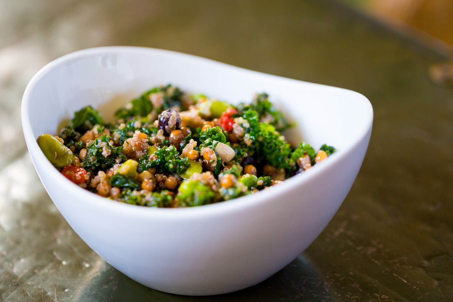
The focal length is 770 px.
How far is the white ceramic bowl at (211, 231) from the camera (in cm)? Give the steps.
Endpoints: (23, 130), (372, 130)
Actual span ≈ 14.7 cm
Span in pixels = 372 − 23 = 349 px
Distance = focal length × actual span ÷ span in pixels = 770 × 14.7 ÷ 349 = 32.4 cm
